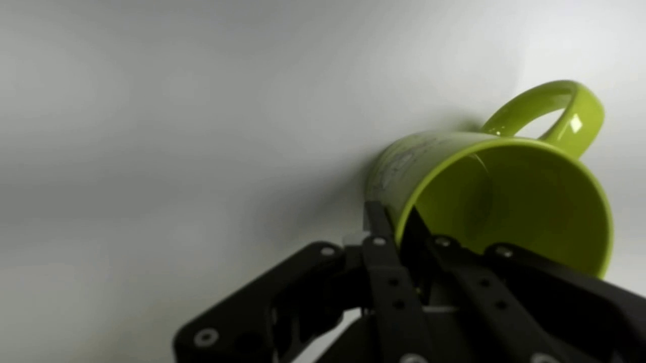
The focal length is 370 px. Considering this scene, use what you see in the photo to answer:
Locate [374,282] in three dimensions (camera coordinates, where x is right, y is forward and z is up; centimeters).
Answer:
(1.3, 9.8, -2.6)

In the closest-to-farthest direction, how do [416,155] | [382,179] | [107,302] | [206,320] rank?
1. [206,320]
2. [416,155]
3. [382,179]
4. [107,302]

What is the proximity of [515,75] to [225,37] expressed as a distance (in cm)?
17.1

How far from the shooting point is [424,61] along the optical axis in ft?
0.713

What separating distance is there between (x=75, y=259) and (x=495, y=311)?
0.824ft

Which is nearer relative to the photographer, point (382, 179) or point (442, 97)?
point (382, 179)

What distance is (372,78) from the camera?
219 mm

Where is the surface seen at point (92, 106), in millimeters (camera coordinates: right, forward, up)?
(-137, 219, 46)

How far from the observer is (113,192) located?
23.0 centimetres

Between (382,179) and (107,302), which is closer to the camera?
(382,179)

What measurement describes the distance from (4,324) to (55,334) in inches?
1.31

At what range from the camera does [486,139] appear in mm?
139

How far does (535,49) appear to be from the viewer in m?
0.217

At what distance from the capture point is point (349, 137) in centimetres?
22.5

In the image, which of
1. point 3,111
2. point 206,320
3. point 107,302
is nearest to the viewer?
point 206,320

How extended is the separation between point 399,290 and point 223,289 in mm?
177

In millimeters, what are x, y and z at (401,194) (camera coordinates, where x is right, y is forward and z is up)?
(30, 147, -4)

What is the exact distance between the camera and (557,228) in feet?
0.547

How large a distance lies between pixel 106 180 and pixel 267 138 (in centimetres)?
10.3

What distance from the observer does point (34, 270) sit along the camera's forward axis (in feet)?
0.783

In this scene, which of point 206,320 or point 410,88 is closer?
point 206,320

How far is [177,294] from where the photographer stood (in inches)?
9.59

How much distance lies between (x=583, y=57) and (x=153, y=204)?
0.899 feet
